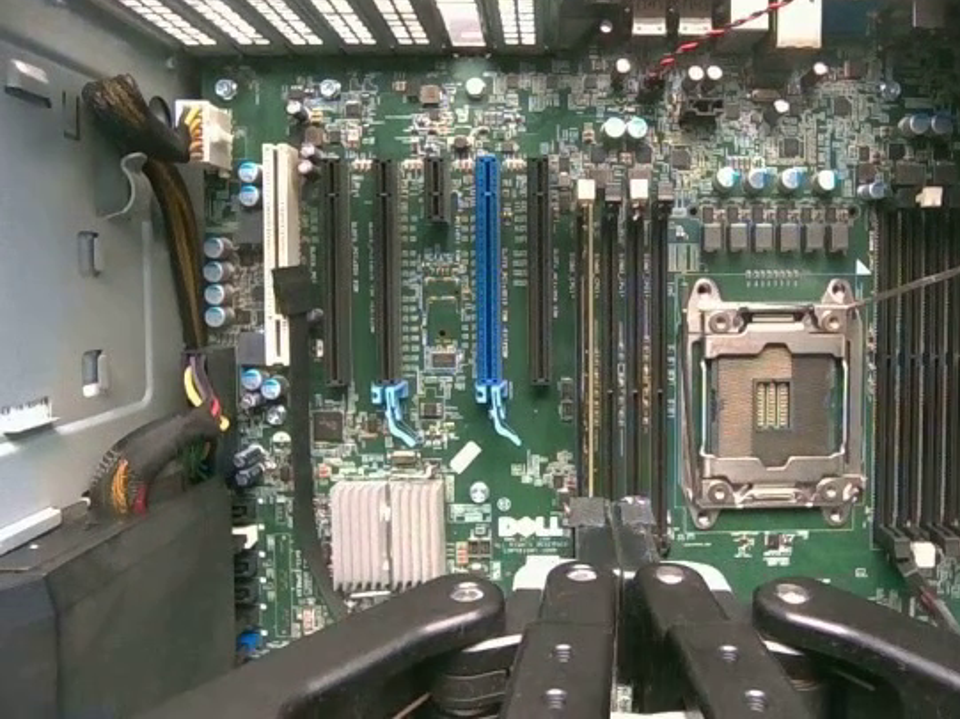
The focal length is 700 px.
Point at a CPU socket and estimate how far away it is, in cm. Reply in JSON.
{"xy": [771, 400], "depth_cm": 28.9}
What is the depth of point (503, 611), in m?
0.099
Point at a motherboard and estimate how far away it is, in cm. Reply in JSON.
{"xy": [593, 267], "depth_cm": 28.3}
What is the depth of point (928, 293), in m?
0.287
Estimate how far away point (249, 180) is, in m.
0.273
